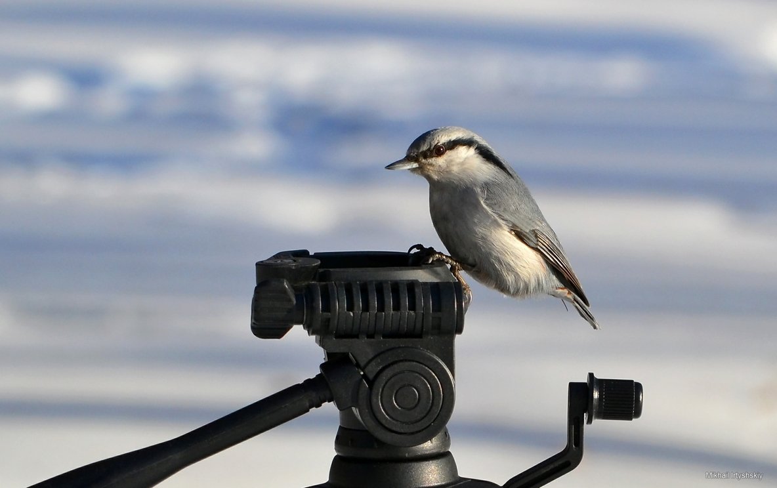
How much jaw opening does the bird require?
about 5.3 cm

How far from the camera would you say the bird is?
about 56.5 cm

